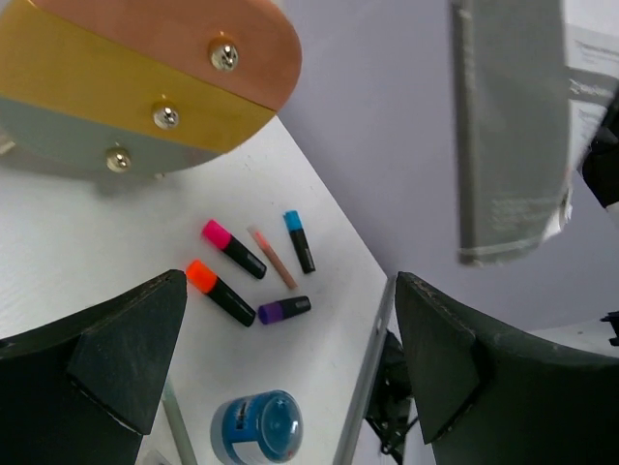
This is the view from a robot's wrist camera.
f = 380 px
**Question:** Tell me the gap between the fingertips and the orange marker at <200, 276>.
**Answer:** Distance is 0.304 metres.

**Question:** Measure how far the blue jar at <256, 430> is from the gripper's fingertips.
**Answer:** 0.254 metres away.

**Question:** is the gripper right of the white label at <244, 448>
**Answer:** yes

